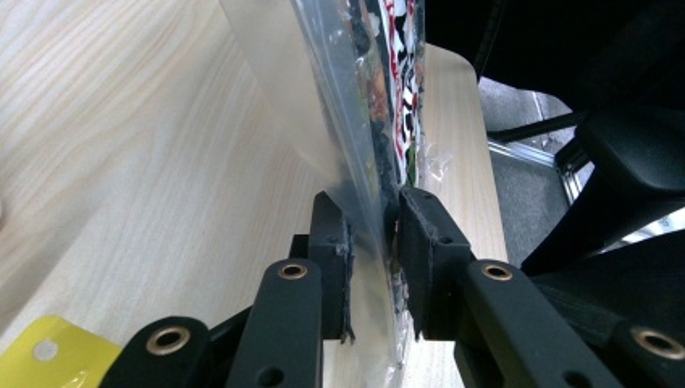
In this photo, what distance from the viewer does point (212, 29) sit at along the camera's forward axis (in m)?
0.281

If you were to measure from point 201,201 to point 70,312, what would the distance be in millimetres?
74

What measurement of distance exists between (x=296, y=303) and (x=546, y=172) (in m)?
1.530

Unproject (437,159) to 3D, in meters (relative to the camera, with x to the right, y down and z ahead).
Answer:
(0.070, -0.026, 0.261)

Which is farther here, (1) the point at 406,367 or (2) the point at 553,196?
(2) the point at 553,196

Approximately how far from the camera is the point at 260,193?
20.3cm

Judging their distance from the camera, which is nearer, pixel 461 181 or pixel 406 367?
pixel 406 367

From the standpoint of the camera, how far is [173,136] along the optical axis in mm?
211

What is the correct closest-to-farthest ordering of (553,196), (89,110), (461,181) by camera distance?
(89,110)
(461,181)
(553,196)

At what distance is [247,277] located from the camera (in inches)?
6.85

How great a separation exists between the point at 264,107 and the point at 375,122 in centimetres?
17.3

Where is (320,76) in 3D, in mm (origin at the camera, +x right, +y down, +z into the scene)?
(-5, -25, 74)

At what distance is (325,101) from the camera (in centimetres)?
7.7

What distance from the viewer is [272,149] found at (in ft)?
0.737

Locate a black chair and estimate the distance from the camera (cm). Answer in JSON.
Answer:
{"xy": [630, 154], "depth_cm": 25.4}

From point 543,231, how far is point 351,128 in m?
1.292

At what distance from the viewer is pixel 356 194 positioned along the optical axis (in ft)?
0.295

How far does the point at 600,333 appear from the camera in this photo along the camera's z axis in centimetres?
6.2
